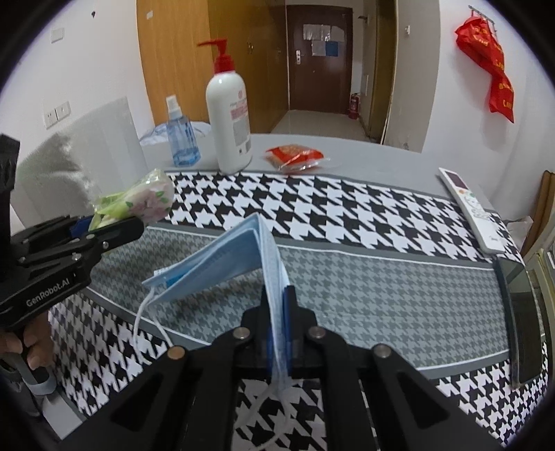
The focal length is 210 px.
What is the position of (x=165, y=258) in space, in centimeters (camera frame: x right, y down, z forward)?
(-11.5, 2.3, 19.6)

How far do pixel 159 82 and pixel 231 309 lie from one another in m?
1.639

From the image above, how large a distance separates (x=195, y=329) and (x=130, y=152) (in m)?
0.230

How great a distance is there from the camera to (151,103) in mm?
1154

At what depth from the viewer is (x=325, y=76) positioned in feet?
8.834

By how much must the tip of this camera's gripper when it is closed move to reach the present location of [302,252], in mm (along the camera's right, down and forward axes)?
(22, -22, 66)

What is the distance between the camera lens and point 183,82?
3.388ft

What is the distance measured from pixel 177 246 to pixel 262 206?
0.106 metres

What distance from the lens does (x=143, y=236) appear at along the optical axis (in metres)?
0.221

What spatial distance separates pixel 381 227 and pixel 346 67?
12.014ft

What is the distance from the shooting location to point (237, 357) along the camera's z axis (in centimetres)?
6.6

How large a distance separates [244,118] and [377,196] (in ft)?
0.690

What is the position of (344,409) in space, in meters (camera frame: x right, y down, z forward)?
(0.017, 0.044, 0.039)

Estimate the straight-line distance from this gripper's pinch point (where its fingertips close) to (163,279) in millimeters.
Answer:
84

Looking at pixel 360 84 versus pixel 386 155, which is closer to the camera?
pixel 386 155

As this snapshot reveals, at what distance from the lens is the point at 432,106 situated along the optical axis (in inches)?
29.86

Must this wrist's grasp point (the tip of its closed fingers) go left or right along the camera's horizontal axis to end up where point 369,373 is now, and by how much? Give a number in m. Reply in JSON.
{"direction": "right", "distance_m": 0.030}

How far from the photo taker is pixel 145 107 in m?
1.126

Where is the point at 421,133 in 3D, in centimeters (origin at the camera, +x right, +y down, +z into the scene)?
(85.2, -60.9, 94.3)

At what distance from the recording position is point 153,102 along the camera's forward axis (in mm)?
1150

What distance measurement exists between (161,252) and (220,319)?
106mm

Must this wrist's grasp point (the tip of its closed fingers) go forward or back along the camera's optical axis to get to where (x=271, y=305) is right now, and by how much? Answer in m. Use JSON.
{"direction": "back", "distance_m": 0.042}

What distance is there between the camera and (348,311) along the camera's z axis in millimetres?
152

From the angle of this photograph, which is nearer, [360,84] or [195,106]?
[195,106]

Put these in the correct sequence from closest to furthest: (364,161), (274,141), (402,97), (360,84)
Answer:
(364,161), (274,141), (402,97), (360,84)

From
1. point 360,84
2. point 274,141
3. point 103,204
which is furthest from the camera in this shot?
point 360,84

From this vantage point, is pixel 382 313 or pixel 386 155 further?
pixel 386 155
